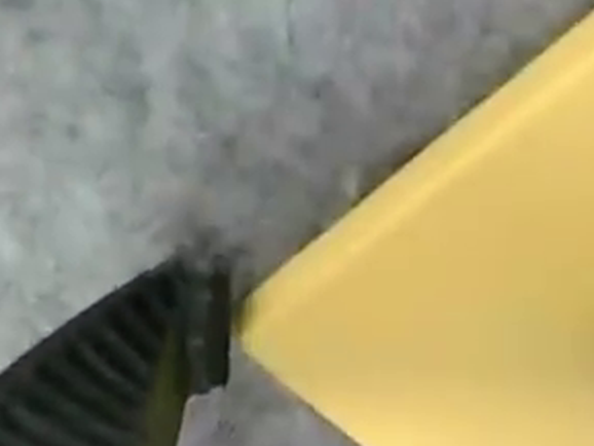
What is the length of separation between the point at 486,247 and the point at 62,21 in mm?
56

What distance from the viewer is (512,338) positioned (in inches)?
4.61

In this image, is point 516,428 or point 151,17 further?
point 516,428

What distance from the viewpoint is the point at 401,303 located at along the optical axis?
114 millimetres

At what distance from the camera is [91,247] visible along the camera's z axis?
4.63 inches

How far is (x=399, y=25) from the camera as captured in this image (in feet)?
0.34

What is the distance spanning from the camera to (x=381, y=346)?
4.62 inches

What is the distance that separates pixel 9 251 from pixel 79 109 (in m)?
0.02

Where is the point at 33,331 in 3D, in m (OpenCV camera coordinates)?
(-0.034, 0.014, 0.124)

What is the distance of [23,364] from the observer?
10.2 centimetres

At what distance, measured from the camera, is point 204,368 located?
0.11 meters

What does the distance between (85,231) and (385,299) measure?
3.8cm

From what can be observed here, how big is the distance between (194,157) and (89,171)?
1.3 cm

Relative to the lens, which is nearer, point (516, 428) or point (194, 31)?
point (194, 31)

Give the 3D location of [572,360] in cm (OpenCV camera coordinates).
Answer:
(3.5, 1.7, 11.9)

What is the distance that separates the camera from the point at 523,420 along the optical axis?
4.86 inches

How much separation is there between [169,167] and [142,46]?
0.61 inches

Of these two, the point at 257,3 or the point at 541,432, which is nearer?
the point at 257,3

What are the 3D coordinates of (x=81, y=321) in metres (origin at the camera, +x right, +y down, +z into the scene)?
(-0.025, 0.011, 0.108)

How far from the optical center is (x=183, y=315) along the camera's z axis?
11.4 cm
